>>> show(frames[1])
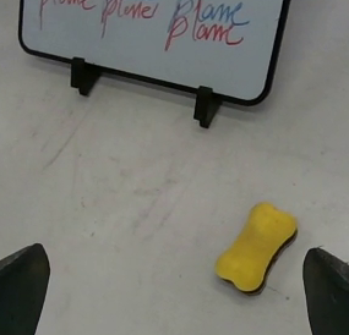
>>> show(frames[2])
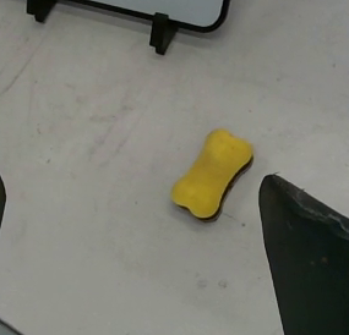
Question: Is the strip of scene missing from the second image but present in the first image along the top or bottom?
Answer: top

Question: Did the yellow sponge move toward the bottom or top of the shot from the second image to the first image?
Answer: bottom

